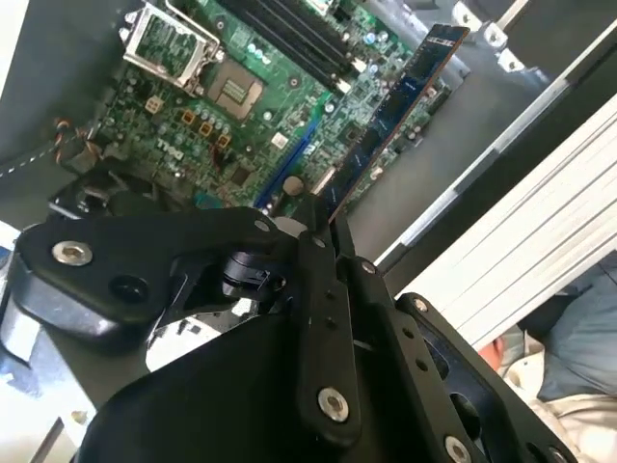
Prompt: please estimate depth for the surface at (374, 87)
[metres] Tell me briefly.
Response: I'd say 0.341 meters.

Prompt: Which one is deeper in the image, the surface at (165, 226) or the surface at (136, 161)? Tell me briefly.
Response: The surface at (136, 161) sits farther back.

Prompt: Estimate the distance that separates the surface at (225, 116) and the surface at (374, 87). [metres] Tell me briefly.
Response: About 0.139 meters apart.

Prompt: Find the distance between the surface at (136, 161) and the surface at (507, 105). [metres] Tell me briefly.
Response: Estimated: 0.327 meters.

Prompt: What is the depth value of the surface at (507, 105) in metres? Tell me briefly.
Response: It's about 0.257 meters away.

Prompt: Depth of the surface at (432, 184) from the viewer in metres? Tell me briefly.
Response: 0.293 meters or so.

